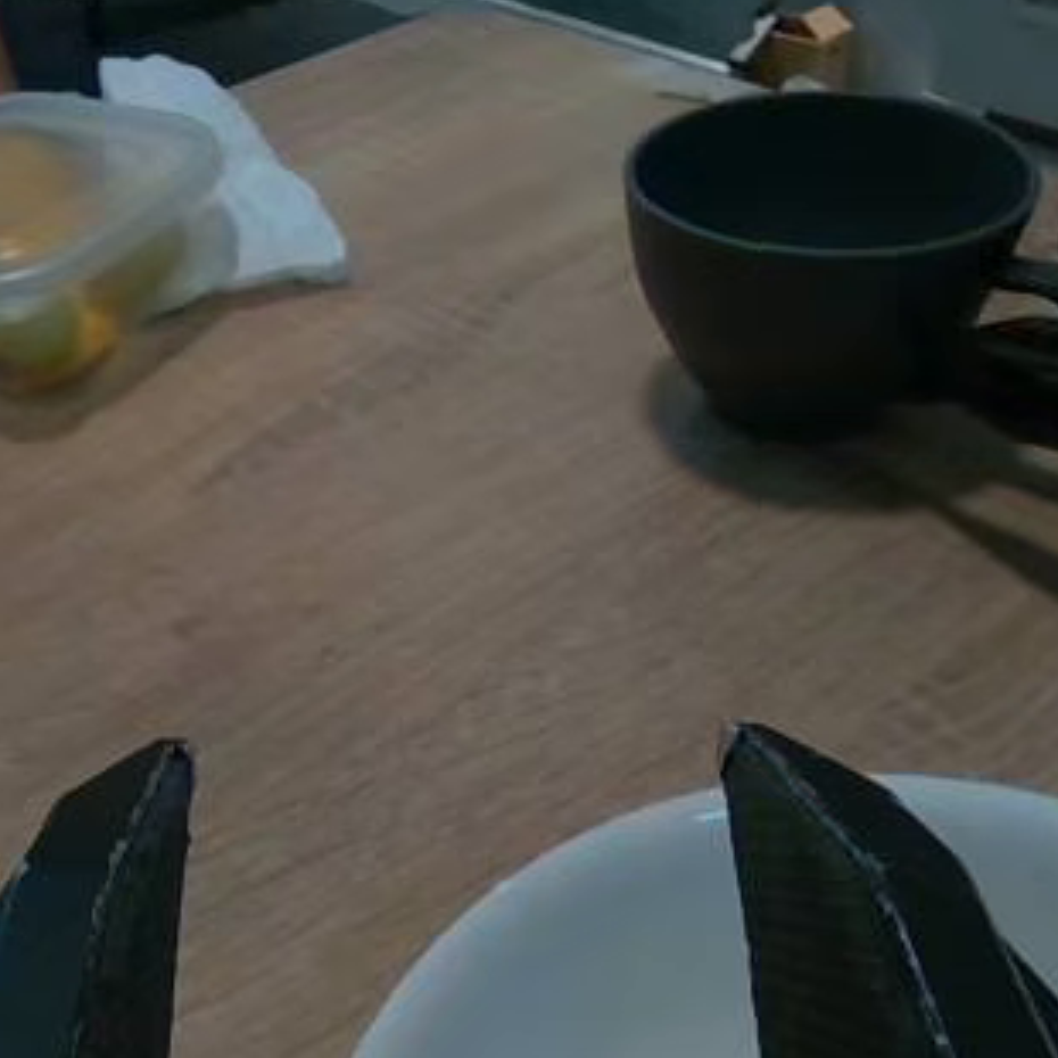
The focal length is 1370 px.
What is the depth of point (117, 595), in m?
0.35
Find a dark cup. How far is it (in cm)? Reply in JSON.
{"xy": [851, 257], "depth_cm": 30.8}
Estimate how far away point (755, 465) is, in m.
0.37
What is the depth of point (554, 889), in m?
0.21
